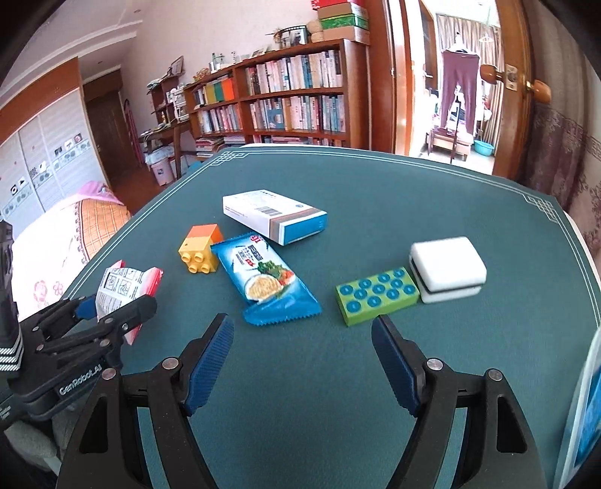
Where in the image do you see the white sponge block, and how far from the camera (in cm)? (447, 269), 15.0 cm
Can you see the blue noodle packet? yes
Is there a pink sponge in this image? no
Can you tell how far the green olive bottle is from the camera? not visible
